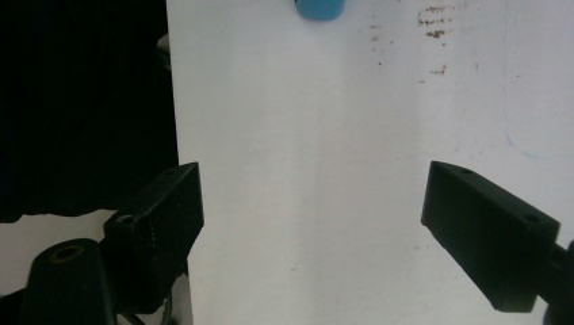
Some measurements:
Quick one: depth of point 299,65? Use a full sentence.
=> In this image, the depth of point 299,65 is roughly 0.262 meters.
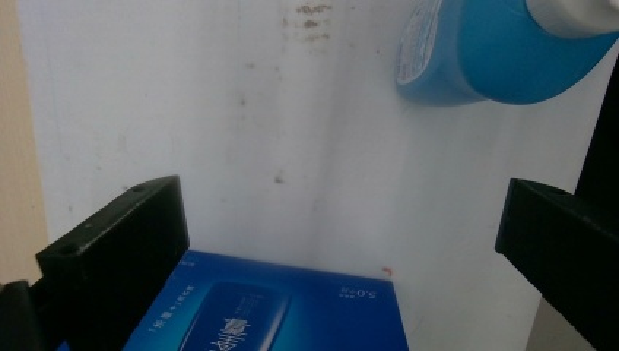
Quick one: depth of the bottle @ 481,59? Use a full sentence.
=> In this image, the depth of the bottle @ 481,59 is roughly 0.109 meters.
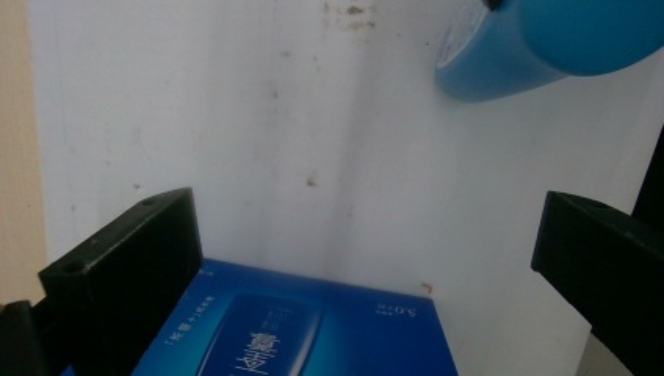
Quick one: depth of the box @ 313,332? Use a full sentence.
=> In this image, the depth of the box @ 313,332 is roughly 0.229 meters.
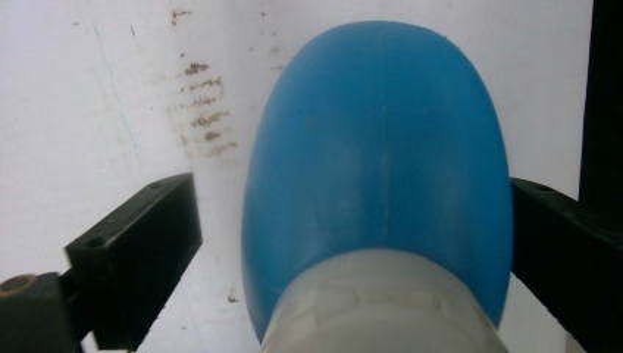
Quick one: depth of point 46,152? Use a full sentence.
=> In this image, the depth of point 46,152 is roughly 0.241 meters.
